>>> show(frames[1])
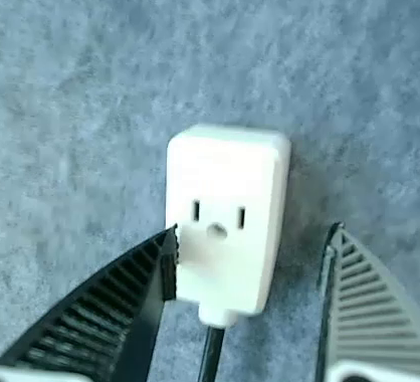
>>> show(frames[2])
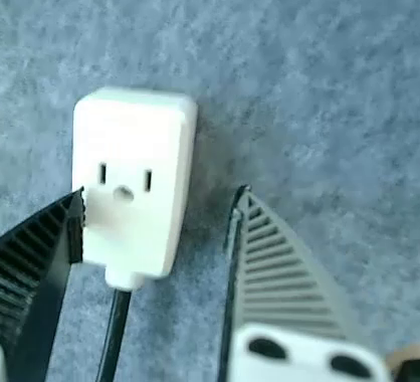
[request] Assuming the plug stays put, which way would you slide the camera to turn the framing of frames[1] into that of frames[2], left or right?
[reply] right
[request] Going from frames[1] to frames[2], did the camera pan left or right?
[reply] right
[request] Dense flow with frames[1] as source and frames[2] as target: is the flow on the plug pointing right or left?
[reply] left
